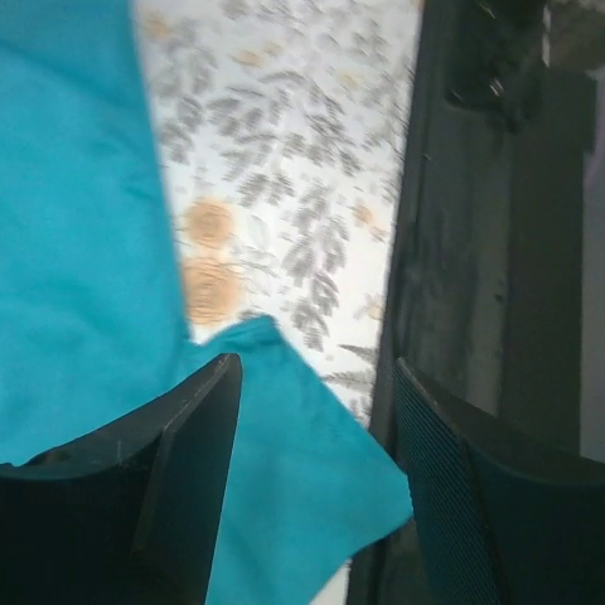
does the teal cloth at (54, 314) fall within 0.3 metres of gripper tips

yes

